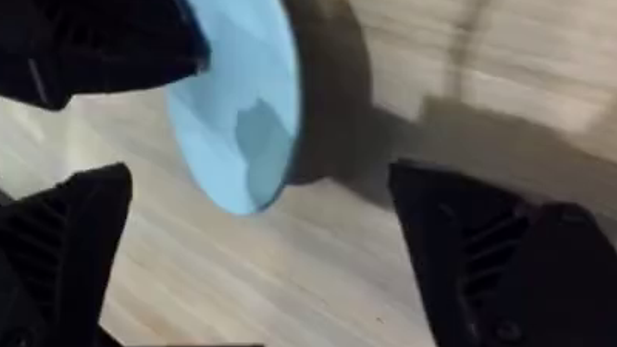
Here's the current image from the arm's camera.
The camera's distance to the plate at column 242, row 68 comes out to 22.6 cm.
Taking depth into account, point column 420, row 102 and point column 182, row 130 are 12.1 cm apart.
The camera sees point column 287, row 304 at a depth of 30.5 cm.
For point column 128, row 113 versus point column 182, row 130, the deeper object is point column 128, row 113.
